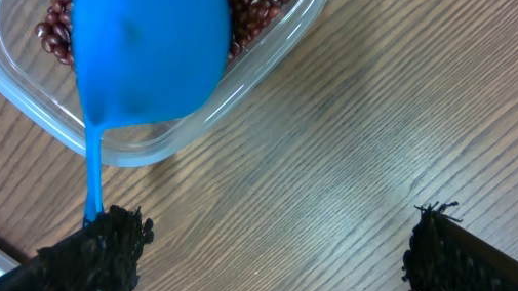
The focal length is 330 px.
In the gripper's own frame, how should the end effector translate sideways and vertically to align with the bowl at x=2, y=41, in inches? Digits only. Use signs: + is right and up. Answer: [-5.0, 1.4]
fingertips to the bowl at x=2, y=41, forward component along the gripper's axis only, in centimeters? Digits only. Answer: 7.6
